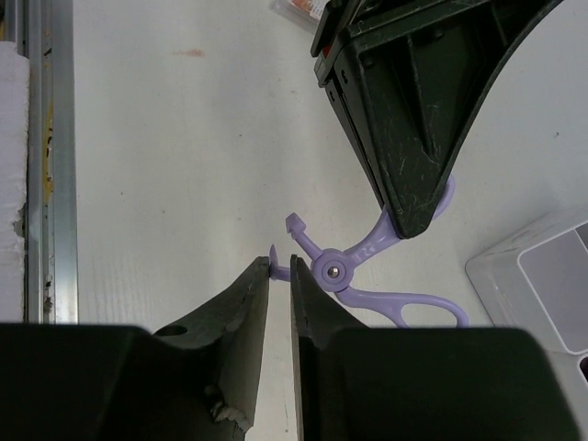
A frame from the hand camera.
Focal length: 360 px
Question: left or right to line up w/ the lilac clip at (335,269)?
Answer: right

